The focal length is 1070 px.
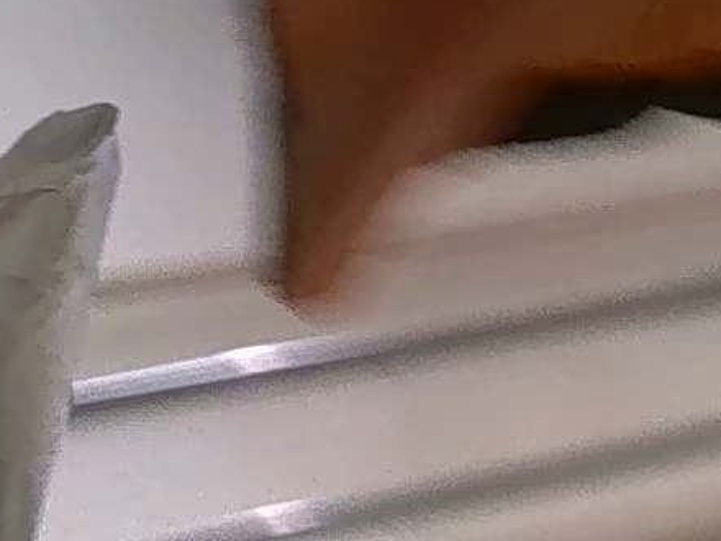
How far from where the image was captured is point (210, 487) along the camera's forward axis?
27.1 centimetres

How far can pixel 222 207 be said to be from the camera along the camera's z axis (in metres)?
0.256

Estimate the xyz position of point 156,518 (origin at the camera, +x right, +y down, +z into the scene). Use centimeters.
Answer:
(-5.1, 6.1, 26.9)

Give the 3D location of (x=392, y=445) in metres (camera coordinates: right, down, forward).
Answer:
(0.008, 0.045, 0.284)

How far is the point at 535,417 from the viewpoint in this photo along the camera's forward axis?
0.295 metres

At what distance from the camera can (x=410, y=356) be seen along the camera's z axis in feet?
0.919

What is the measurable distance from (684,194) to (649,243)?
16mm

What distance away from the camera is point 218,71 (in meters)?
0.248

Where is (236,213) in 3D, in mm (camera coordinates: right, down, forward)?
(-30, -14, 258)

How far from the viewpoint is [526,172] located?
27.8cm

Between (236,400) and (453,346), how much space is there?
0.058m

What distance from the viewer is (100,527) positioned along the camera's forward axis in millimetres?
266

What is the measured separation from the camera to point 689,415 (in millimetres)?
309

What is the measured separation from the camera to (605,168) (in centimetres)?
28.4
